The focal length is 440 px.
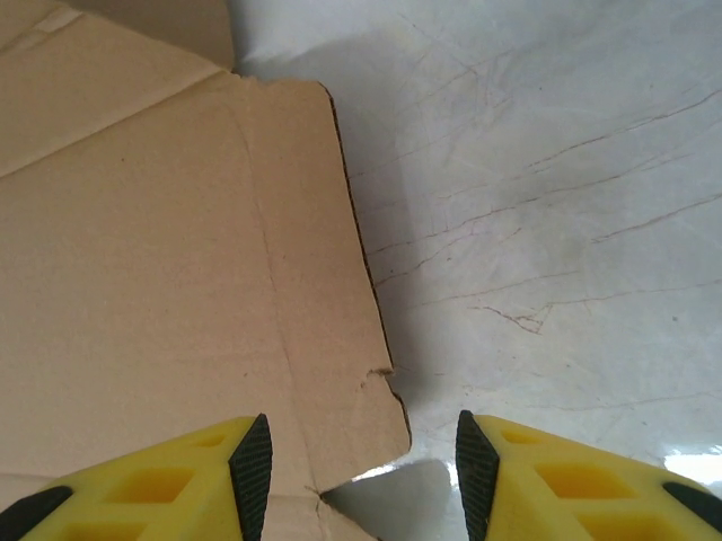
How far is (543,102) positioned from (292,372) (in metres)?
0.123

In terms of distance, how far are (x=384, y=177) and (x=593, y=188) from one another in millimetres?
62

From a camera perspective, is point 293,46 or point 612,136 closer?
point 612,136

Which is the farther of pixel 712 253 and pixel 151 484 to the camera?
pixel 712 253

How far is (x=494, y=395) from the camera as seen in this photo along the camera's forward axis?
0.457ft

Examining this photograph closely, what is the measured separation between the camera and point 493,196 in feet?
0.435

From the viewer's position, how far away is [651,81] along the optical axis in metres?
0.113

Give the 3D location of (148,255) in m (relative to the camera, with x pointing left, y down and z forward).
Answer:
(0.090, -0.007, 0.192)

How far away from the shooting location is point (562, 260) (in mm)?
127

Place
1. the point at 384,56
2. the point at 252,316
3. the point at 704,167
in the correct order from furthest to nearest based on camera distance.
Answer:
the point at 252,316 > the point at 384,56 > the point at 704,167

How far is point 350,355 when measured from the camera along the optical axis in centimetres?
15.7

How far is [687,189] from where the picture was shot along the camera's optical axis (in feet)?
0.370

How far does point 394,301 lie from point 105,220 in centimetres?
14.2

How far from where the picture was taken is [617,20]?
0.114 m

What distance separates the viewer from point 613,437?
126mm

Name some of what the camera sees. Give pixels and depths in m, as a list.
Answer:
- flat cardboard [170, 259]: 0.187 m

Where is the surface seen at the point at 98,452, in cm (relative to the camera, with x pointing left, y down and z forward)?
(12.8, 9.0, 21.8)

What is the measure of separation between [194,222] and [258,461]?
12.0cm
